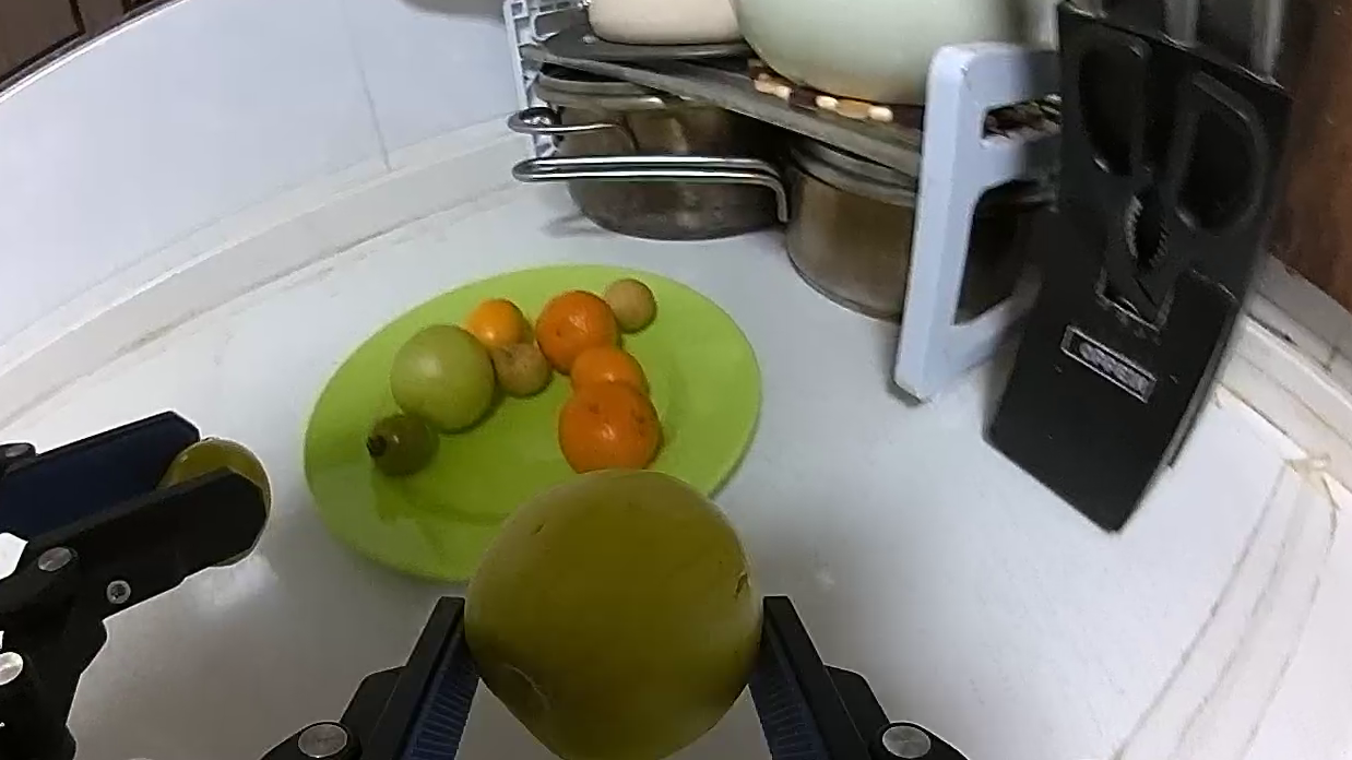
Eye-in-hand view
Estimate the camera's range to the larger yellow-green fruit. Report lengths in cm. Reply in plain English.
Looks like 9.1 cm.
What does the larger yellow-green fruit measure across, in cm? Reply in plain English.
Looks like 4.6 cm.
